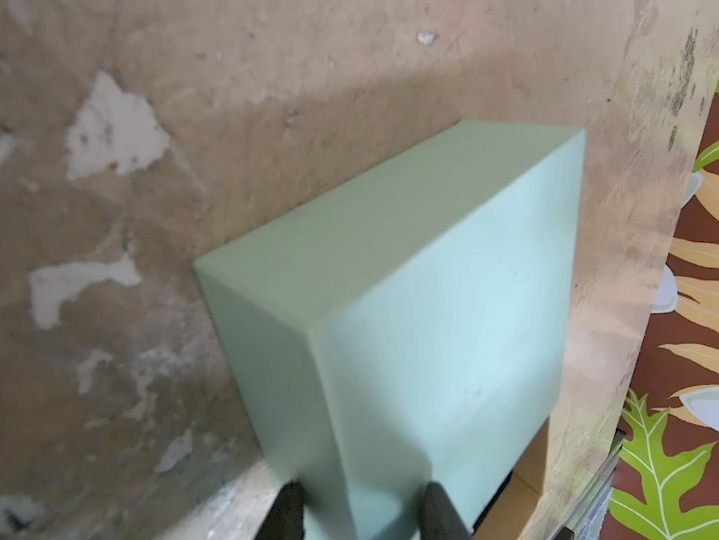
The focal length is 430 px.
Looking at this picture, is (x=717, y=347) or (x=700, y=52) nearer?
(x=700, y=52)

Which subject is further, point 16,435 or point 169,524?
point 169,524

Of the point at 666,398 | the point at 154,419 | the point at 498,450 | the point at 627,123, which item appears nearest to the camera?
the point at 154,419

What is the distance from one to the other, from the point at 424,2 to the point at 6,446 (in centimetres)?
12.0

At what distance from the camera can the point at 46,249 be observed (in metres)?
0.07

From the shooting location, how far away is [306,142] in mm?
93

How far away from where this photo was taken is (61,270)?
0.07m

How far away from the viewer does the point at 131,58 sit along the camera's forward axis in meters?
0.07

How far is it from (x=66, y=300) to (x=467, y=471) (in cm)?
9.4

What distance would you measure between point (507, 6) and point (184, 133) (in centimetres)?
11.1

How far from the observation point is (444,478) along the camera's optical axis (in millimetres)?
99

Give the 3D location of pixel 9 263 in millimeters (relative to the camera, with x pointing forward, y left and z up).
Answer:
(62, 50, 1)

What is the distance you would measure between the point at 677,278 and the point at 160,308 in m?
0.61

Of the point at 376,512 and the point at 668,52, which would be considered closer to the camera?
the point at 376,512

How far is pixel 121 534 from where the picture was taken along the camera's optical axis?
85 millimetres

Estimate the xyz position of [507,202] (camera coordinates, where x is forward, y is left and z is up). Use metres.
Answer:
(0.087, -0.030, 0.013)

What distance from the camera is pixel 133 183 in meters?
0.07

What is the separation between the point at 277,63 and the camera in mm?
83

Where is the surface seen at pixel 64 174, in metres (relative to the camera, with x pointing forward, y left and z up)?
(0.064, 0.043, 0.013)

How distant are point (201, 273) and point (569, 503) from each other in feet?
1.48

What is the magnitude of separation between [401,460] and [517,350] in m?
0.05

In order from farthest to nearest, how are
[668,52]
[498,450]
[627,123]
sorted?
[668,52] > [627,123] > [498,450]

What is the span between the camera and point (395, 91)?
10.7cm
